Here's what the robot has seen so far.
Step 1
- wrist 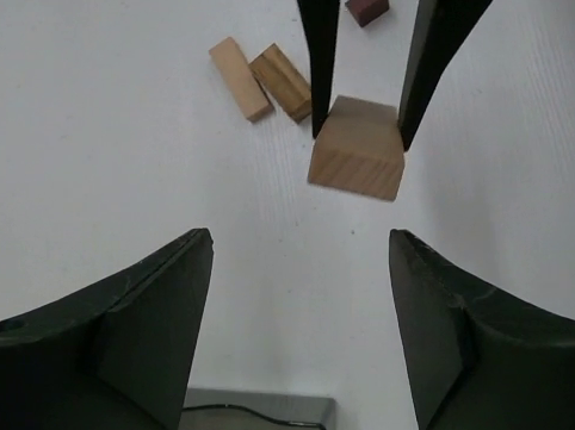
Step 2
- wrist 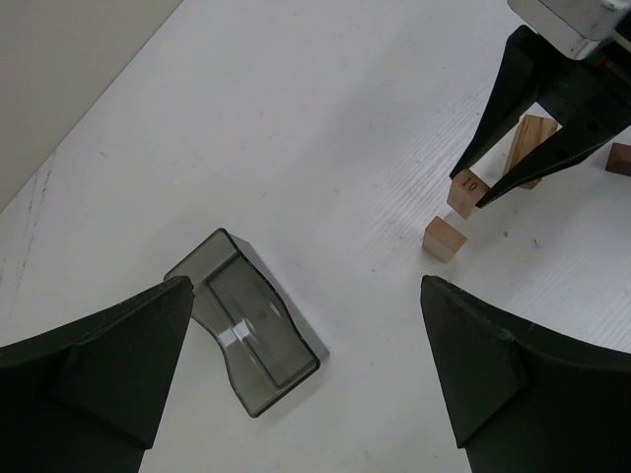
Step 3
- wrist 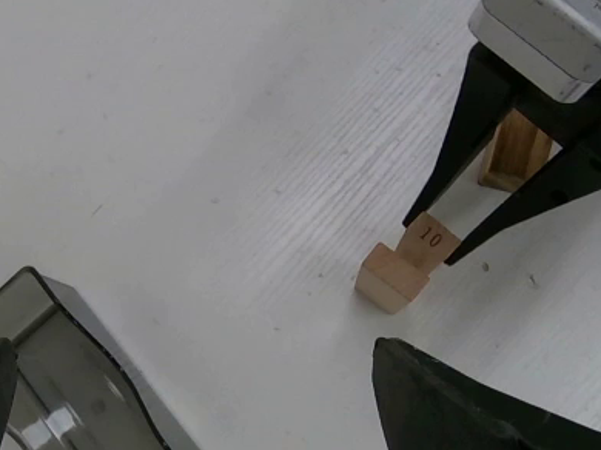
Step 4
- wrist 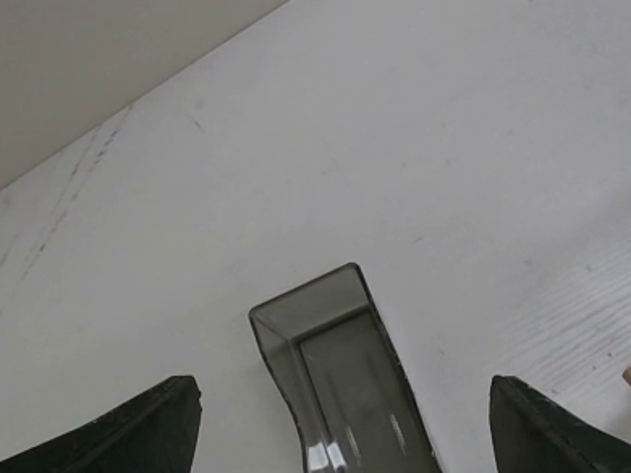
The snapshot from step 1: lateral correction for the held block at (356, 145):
right: 20 mm
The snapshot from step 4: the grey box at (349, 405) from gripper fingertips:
299 mm
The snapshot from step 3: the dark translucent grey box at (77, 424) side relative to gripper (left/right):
left
